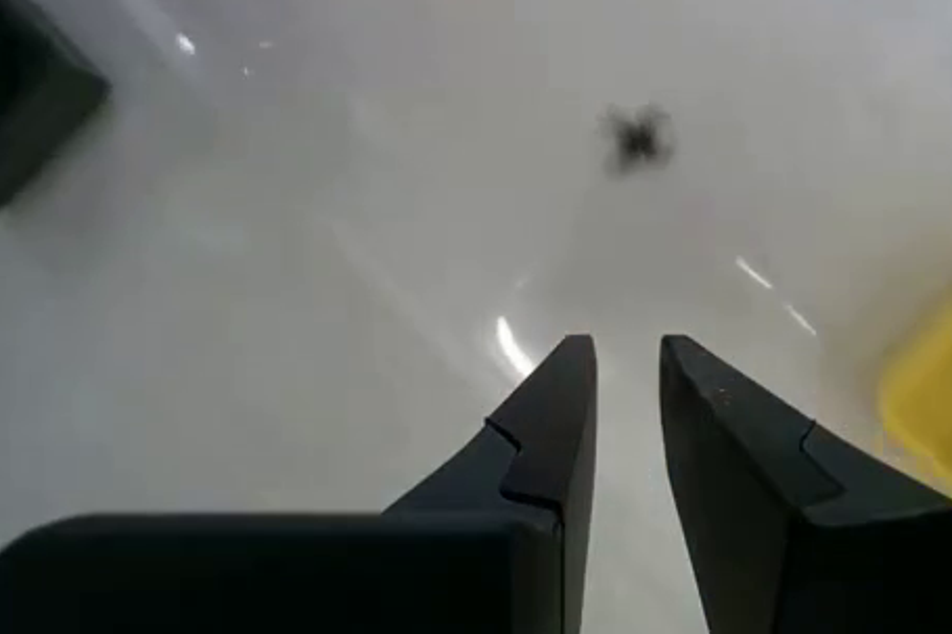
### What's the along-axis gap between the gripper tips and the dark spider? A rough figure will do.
Approximately 0.21 meters.

